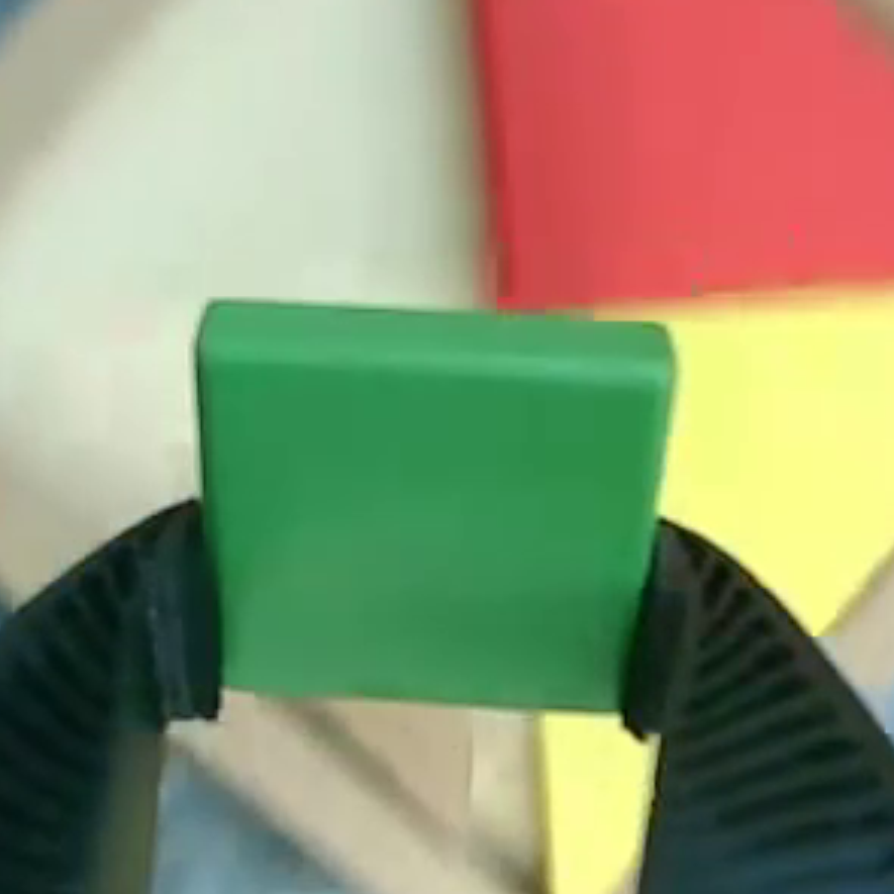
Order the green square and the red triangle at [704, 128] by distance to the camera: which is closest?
the green square
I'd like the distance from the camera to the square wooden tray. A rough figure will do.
approximately 6 inches
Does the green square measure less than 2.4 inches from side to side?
yes
